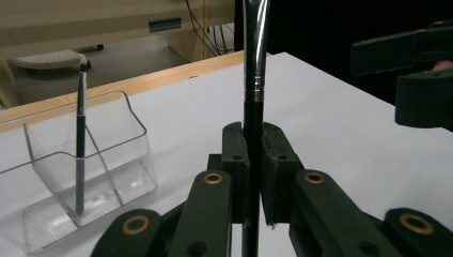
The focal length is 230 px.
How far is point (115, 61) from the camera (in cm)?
181.0
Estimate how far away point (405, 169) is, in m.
0.314
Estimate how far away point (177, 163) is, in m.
0.298
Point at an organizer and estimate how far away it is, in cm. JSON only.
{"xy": [40, 217], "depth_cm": 19.0}
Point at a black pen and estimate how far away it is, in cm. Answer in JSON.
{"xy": [83, 62], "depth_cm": 161.1}
